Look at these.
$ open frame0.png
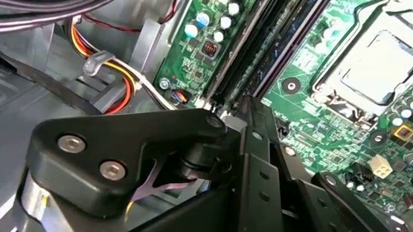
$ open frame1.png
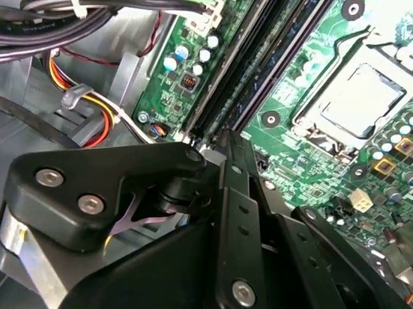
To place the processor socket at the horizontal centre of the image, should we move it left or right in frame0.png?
left

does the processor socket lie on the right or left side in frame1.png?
right

